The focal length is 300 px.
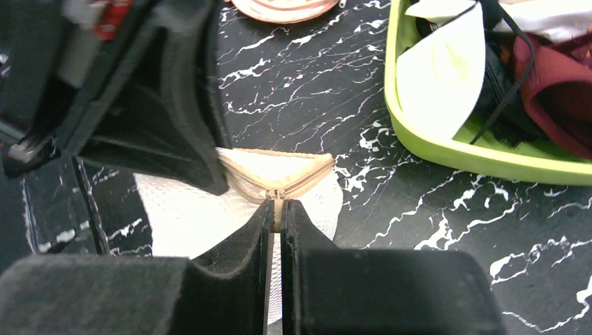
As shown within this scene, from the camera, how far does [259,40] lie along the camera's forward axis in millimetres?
448

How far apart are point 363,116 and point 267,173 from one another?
0.820 ft

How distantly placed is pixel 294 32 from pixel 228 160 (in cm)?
34.9

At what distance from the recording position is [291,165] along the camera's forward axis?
15.9cm

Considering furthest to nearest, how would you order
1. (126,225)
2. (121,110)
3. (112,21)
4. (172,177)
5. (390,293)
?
(126,225)
(172,177)
(121,110)
(112,21)
(390,293)

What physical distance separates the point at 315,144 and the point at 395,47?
0.445 ft

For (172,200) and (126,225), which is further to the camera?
(126,225)

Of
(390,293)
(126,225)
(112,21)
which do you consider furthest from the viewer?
(126,225)

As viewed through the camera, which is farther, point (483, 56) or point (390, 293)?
point (483, 56)

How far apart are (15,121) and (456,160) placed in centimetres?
31.6

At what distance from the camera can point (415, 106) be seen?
0.34 metres

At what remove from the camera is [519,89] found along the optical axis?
0.881ft

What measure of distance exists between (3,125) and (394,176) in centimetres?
31.6

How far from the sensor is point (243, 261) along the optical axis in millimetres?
71

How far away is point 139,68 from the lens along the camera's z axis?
112mm

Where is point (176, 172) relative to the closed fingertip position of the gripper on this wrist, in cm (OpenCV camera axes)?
(-5.8, -1.6, 1.8)

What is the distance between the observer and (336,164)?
1.157 ft

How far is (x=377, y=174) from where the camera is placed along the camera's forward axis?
13.48 inches

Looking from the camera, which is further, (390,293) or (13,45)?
(13,45)

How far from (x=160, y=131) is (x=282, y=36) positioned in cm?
35.5

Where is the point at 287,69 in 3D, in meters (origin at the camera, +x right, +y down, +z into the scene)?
(-0.013, -0.140, 0.419)

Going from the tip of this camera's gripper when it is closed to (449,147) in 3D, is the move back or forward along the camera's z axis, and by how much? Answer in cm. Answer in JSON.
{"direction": "forward", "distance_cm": 11.3}

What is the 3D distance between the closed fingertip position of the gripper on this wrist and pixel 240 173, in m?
0.03

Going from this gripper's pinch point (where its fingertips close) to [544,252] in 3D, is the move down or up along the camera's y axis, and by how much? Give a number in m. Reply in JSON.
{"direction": "down", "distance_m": 0.062}

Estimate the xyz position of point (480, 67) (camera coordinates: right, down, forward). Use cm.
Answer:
(16.7, -9.3, 27.1)

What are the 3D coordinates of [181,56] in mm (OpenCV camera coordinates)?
(-39, -39, 104)

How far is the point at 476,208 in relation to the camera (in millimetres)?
315
